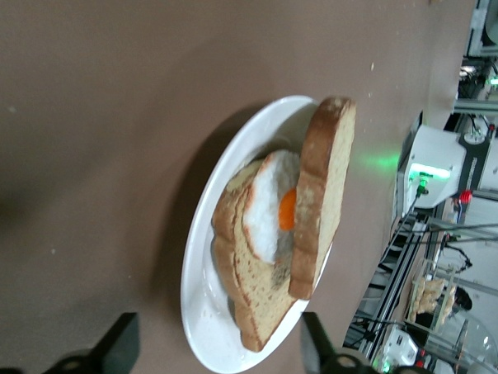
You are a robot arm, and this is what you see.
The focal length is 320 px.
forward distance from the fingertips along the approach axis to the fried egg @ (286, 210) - 0.09 metres
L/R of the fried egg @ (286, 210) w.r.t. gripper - right
